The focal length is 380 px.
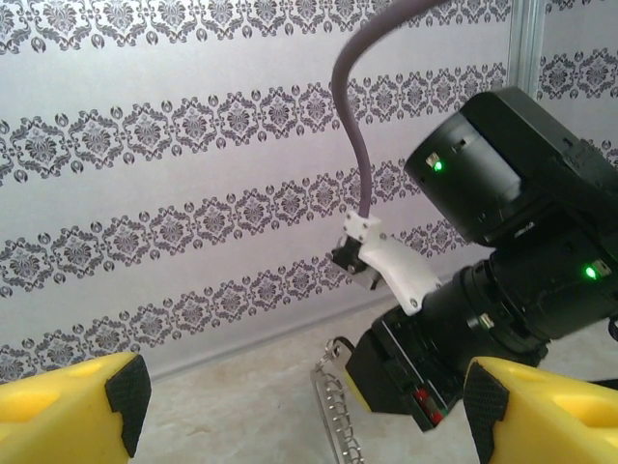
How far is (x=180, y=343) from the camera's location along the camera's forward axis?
0.578 metres

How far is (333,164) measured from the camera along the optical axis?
0.599 m

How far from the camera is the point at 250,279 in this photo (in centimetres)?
59.7

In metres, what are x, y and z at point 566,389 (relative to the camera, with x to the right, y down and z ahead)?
(0.051, 0.030, 0.073)

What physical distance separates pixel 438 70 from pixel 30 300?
0.690 m

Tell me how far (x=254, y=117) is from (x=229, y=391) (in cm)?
37.5

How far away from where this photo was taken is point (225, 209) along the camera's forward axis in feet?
1.804

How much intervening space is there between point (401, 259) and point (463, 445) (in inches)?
10.53

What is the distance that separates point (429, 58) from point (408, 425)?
1.775ft

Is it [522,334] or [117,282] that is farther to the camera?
[117,282]

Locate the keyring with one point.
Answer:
(335,407)

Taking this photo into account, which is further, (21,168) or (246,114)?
(246,114)

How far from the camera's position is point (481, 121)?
0.612ft

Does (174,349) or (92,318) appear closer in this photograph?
(92,318)

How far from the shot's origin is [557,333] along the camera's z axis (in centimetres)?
19.0

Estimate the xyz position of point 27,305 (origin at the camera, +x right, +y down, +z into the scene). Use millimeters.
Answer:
(-352, 90, 481)

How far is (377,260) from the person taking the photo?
0.821ft

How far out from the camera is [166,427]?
46.2 centimetres
